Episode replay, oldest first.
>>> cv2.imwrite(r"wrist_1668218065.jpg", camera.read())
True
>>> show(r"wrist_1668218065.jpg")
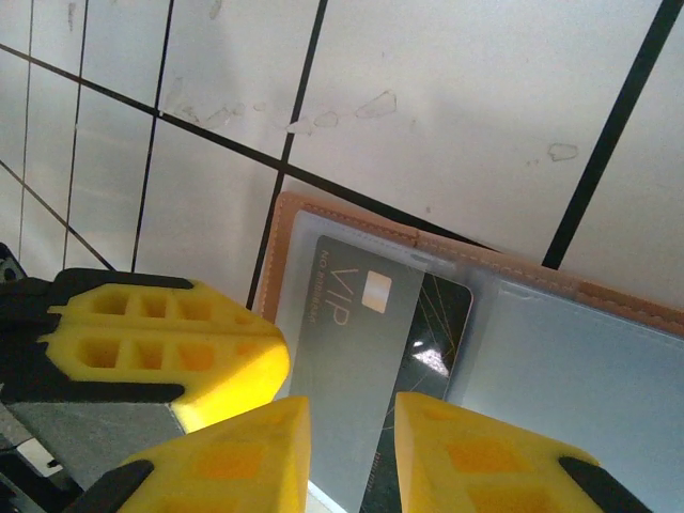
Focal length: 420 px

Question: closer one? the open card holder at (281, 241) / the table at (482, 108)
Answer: the table

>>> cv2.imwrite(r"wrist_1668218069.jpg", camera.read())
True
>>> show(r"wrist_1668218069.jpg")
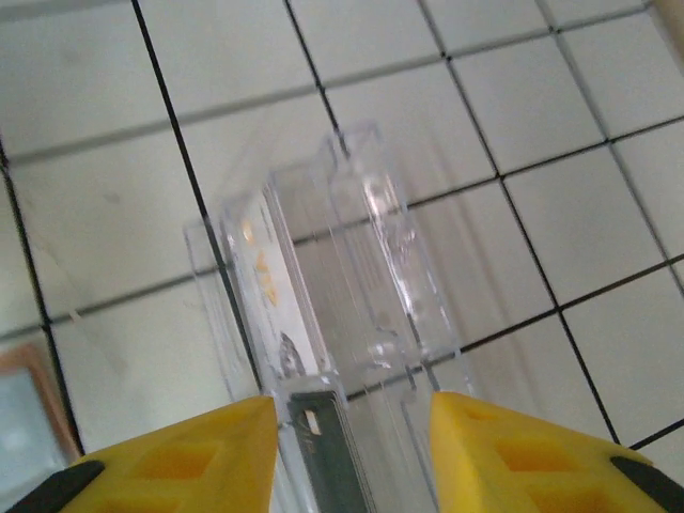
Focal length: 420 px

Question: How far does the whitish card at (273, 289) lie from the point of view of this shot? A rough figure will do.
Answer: ~20 cm

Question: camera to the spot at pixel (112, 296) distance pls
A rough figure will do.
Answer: ~24 cm

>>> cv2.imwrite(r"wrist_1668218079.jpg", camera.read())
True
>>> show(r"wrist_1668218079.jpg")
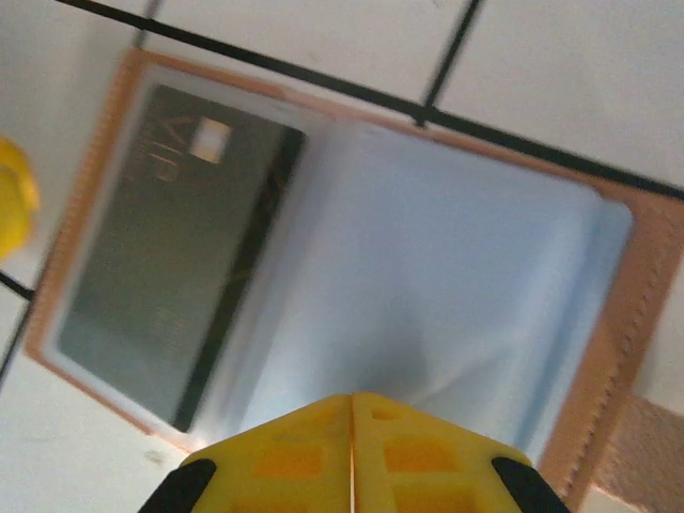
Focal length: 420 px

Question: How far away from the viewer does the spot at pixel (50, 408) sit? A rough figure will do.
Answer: ~14 cm

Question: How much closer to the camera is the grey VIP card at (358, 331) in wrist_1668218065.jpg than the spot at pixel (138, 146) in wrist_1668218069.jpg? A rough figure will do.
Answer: 13 cm

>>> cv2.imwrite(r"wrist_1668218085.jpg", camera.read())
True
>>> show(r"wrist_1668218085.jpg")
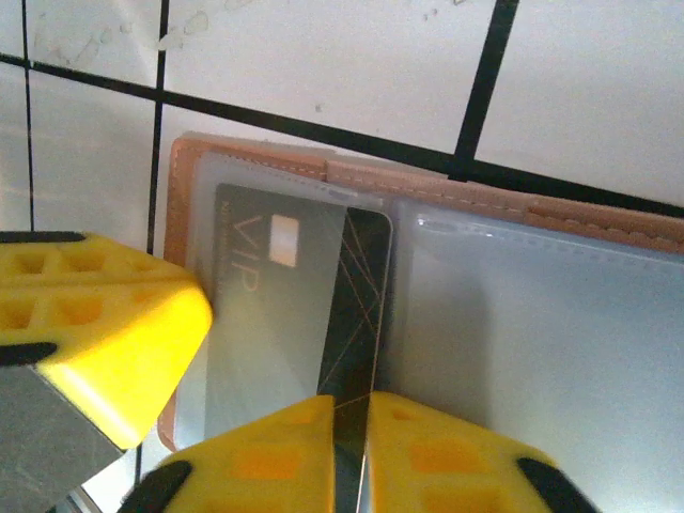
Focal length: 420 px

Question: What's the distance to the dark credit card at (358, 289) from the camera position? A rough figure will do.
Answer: ~9 cm

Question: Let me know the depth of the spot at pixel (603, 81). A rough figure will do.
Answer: ~6 cm

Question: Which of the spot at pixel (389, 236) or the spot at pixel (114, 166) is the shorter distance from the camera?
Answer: the spot at pixel (389, 236)

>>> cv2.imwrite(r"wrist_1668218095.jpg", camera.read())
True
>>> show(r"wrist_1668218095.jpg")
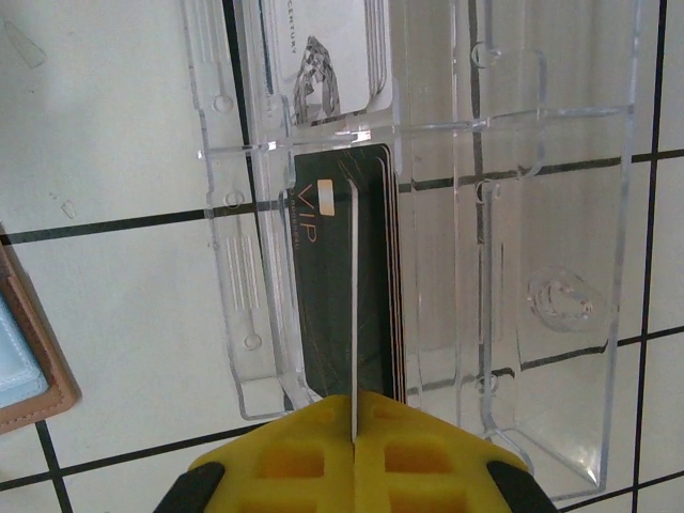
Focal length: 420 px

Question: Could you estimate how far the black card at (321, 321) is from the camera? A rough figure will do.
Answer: ~14 cm

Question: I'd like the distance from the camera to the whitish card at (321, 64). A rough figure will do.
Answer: ~11 cm

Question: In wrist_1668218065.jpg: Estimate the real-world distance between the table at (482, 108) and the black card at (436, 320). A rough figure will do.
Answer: ~6 cm

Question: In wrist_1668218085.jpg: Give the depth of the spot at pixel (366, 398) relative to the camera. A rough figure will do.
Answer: ~9 cm

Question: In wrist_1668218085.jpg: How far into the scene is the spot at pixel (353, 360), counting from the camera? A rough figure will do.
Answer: ~9 cm

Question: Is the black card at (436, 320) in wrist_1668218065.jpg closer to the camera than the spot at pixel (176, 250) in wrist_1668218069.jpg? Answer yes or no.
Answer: yes

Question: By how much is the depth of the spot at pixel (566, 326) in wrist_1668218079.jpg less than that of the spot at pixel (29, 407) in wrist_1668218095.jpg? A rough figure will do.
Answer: 8 cm

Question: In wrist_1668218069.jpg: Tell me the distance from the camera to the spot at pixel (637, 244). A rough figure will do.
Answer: ~30 cm

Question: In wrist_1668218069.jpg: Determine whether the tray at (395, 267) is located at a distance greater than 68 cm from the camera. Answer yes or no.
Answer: no

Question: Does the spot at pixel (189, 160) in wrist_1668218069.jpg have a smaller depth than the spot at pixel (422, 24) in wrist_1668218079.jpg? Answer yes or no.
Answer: no

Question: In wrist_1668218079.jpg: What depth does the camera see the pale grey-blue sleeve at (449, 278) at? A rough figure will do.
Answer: ~9 cm

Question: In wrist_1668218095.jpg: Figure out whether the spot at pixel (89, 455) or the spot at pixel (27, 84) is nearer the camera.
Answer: the spot at pixel (27, 84)

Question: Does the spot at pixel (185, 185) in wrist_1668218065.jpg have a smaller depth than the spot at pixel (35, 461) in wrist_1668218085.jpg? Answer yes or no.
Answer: no

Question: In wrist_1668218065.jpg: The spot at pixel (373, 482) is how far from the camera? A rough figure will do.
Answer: ~13 cm

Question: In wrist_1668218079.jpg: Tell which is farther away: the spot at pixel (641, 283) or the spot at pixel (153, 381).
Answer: the spot at pixel (153, 381)

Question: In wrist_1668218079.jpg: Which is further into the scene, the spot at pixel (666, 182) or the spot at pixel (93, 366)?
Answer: the spot at pixel (93, 366)

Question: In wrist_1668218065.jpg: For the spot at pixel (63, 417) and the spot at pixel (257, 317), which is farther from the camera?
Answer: the spot at pixel (257, 317)

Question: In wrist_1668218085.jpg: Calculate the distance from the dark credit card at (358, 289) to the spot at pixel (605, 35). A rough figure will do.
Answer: ~6 cm

